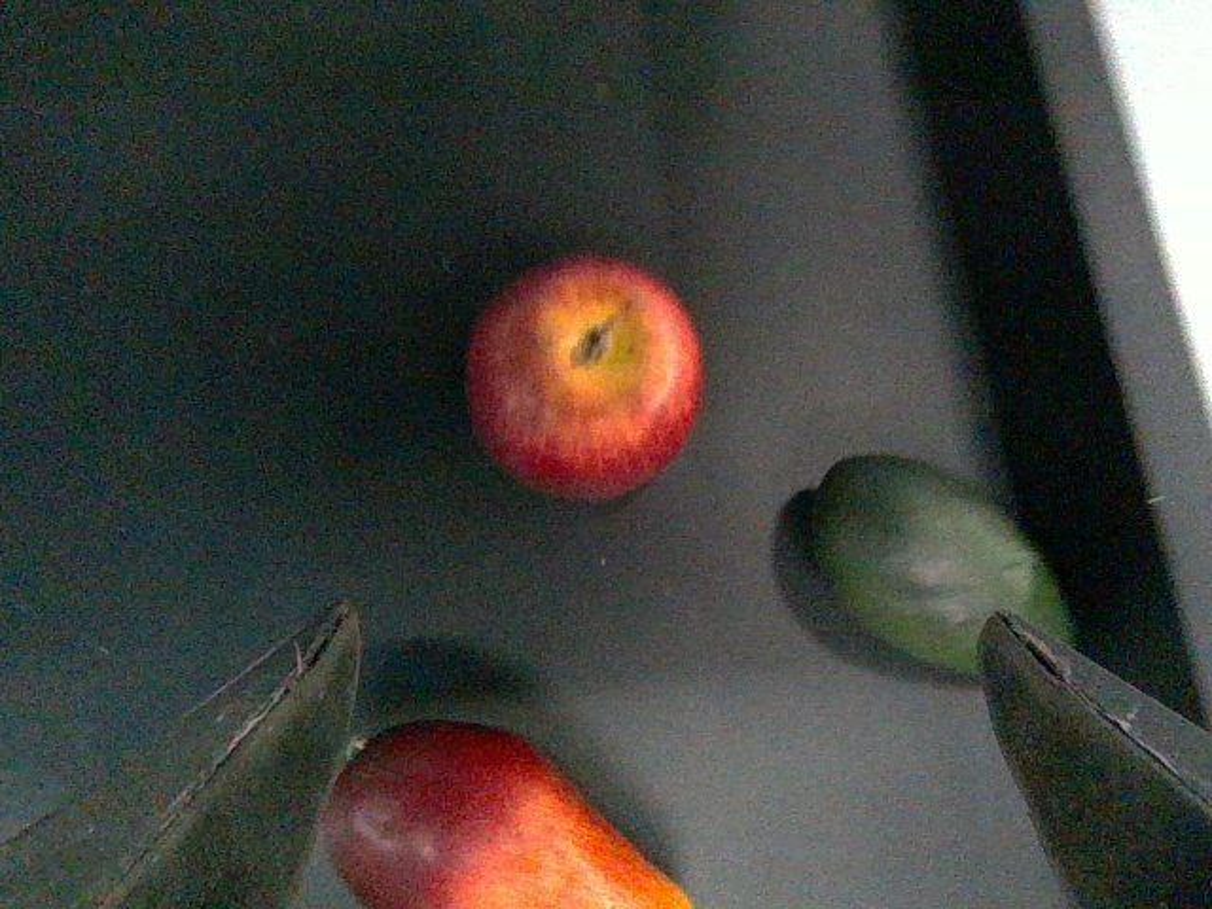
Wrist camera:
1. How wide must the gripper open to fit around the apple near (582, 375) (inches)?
2.9 inches
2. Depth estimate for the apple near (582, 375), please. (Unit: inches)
8.6 inches
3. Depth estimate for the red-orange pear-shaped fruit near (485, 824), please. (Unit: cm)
20.5 centimeters
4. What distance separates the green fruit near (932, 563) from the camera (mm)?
232 millimeters
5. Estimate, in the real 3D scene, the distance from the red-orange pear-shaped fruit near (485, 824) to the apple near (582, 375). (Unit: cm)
12.7 centimeters
